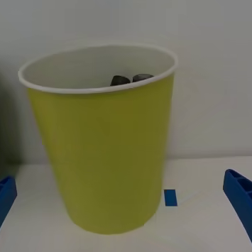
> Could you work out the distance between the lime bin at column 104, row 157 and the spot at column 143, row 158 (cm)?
about 4.9 cm
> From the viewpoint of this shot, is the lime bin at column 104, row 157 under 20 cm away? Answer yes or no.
no
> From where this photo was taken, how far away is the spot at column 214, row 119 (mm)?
about 517 mm
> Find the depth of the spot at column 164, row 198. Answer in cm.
about 46.1 cm
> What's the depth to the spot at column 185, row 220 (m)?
about 0.420 m
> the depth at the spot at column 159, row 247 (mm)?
about 385 mm
